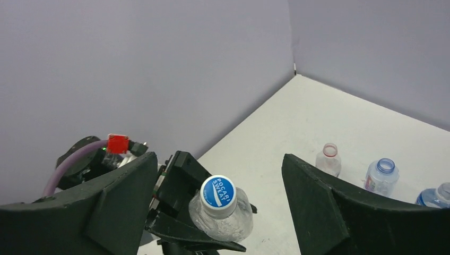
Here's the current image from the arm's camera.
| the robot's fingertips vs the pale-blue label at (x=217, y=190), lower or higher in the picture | higher |
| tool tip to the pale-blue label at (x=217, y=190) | 0.05 m |
